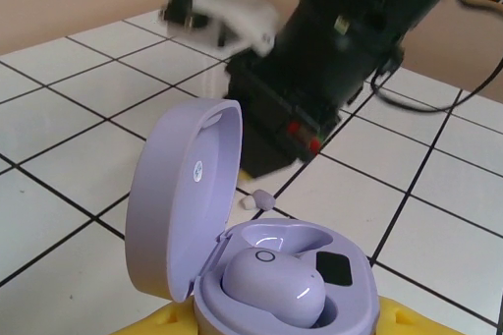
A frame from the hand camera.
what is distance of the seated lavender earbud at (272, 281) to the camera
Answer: It's roughly 0.074 metres from the lens.
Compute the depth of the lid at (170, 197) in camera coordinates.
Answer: It's roughly 0.062 metres from the lens.
